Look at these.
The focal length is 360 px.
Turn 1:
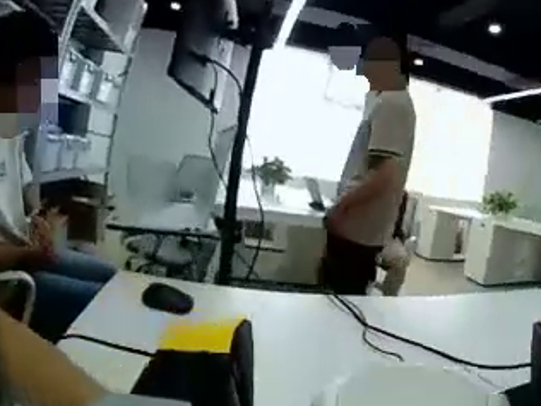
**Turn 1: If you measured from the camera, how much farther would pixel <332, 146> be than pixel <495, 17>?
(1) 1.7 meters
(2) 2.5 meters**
1

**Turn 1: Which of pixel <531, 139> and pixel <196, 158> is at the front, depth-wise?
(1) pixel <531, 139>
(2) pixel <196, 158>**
2

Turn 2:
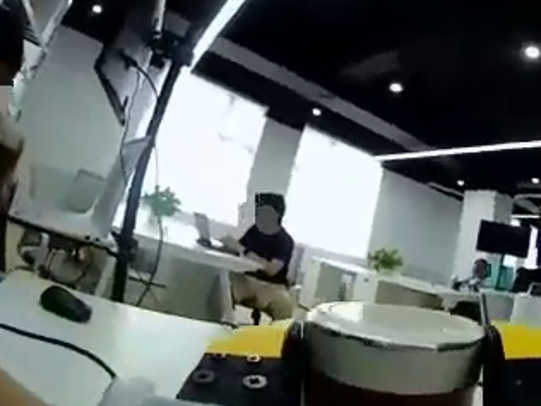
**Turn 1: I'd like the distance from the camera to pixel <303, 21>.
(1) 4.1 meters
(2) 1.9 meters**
1

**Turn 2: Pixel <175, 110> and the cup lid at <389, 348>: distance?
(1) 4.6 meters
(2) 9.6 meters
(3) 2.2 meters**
1

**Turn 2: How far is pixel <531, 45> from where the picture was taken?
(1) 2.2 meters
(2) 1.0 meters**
1

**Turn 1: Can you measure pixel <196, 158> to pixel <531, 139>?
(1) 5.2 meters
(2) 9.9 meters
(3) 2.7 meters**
1

